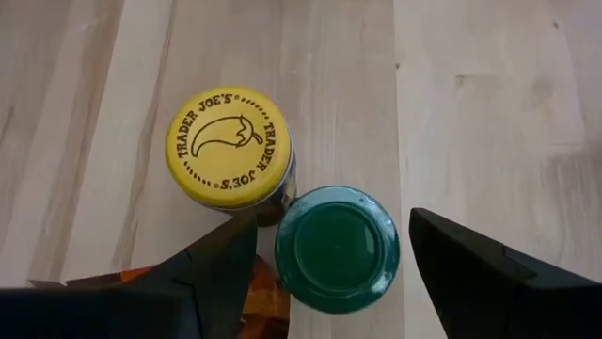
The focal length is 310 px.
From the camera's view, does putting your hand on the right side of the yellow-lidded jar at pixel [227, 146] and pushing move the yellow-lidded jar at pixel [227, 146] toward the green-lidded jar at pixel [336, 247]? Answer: No.
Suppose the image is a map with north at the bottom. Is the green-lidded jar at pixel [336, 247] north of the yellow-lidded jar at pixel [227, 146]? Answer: Yes.
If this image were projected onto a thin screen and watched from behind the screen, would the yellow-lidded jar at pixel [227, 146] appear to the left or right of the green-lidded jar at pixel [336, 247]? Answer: Right.
